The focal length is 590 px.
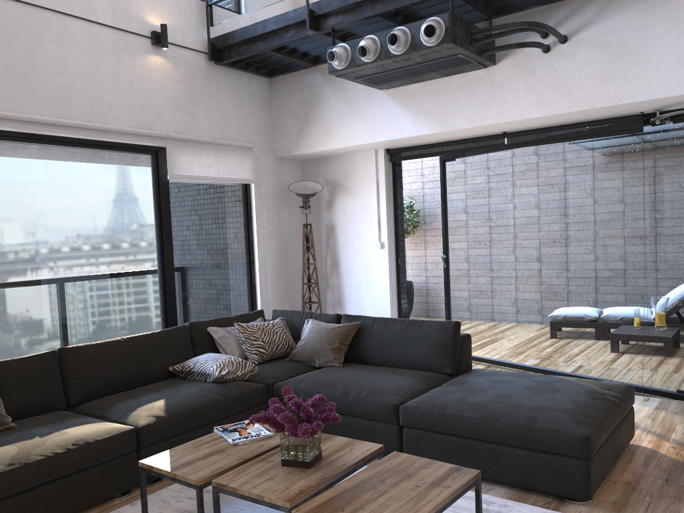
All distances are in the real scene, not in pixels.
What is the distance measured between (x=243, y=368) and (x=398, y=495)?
2.01 meters

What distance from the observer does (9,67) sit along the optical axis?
147 inches

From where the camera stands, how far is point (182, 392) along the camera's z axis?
359 cm

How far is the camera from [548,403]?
3051 mm

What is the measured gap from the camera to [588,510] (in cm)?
267

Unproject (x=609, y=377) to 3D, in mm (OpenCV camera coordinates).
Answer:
(2131, 893, 4719)

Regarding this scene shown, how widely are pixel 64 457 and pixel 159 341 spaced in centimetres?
135

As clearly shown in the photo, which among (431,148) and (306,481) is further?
(431,148)

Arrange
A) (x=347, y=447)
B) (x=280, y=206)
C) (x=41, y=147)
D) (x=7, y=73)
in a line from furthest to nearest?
1. (x=280, y=206)
2. (x=41, y=147)
3. (x=7, y=73)
4. (x=347, y=447)

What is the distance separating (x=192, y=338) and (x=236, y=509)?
5.63 ft

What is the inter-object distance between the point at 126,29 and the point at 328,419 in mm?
3472

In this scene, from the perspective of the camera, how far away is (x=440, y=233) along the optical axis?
866 centimetres

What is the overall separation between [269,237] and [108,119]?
6.05 feet

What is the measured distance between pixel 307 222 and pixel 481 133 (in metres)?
2.02

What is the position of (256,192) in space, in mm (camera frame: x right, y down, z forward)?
(-794, -675, 5480)

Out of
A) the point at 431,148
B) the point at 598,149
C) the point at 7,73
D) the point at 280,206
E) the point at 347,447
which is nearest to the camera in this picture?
the point at 347,447

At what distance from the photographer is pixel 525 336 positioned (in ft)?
17.5

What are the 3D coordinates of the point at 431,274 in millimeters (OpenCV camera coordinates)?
(1325, 128, 8798)

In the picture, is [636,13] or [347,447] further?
[636,13]

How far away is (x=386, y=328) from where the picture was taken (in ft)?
13.6

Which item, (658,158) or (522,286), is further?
(522,286)

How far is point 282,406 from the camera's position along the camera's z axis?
2519 millimetres

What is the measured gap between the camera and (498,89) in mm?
4309
